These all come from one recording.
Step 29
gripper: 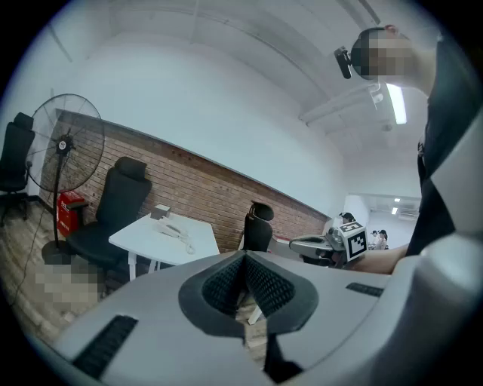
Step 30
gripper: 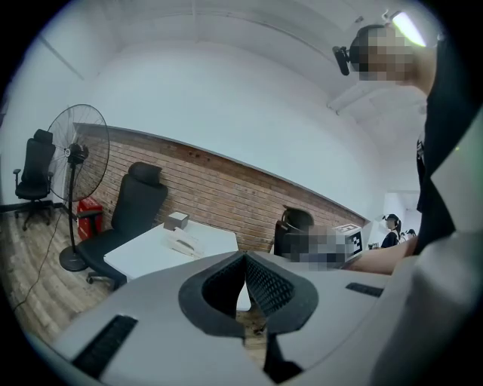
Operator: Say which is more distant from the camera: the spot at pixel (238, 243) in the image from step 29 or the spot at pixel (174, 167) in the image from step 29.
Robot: Ranking the spot at pixel (238, 243) in the image from step 29 and the spot at pixel (174, 167) in the image from step 29 by depth, the farther comes out as the spot at pixel (238, 243) in the image from step 29.
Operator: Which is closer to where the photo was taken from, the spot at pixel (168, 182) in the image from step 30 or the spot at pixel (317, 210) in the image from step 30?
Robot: Of the spot at pixel (168, 182) in the image from step 30 and the spot at pixel (317, 210) in the image from step 30, the camera is closer to the spot at pixel (168, 182) in the image from step 30.
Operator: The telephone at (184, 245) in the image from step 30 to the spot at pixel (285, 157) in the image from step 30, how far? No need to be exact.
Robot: The straight-line distance between the telephone at (184, 245) in the image from step 30 and the spot at pixel (285, 157) in the image from step 30 is 4 ft.
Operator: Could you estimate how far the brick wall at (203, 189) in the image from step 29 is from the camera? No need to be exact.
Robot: Judging by eye, the brick wall at (203, 189) in the image from step 29 is 4 ft from the camera.
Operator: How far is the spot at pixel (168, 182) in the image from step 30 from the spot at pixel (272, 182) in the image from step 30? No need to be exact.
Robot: distance from the spot at pixel (168, 182) in the image from step 30 to the spot at pixel (272, 182) in the image from step 30 is roughly 3 ft
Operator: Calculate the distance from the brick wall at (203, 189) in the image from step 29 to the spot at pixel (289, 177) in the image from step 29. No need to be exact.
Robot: In the real scene, the brick wall at (203, 189) in the image from step 29 and the spot at pixel (289, 177) in the image from step 29 are separated by 4 ft, point to point.
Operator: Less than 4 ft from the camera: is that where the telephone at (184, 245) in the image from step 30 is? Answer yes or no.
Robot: Yes.
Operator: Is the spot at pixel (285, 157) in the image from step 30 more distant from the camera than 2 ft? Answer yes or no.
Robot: Yes.
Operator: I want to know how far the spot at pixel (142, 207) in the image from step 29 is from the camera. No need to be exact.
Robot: The depth of the spot at pixel (142, 207) in the image from step 29 is 3 ft.
